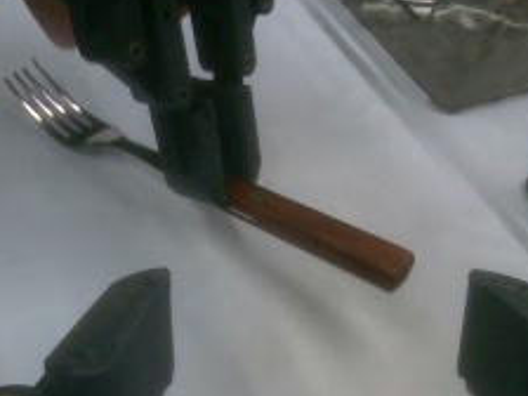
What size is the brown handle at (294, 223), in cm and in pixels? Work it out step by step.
Real span ≈ 7.1 cm
Edge pixels: (229, 195), (406, 273)
Span in pixels = √((406 - 229)² + (273 - 195)²) = 193 px
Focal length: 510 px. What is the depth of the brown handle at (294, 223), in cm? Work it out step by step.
Depth = focal length × real span / span in pixels = 510 × 7.1 / 193 = 18.8 cm
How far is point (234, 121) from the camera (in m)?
0.190
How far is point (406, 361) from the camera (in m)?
0.191
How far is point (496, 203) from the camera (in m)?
0.243
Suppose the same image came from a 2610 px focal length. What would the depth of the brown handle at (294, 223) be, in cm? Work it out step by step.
Depth = focal length × real span / span in pixels = 2610 × 7.1 / 193 = 96.0 cm
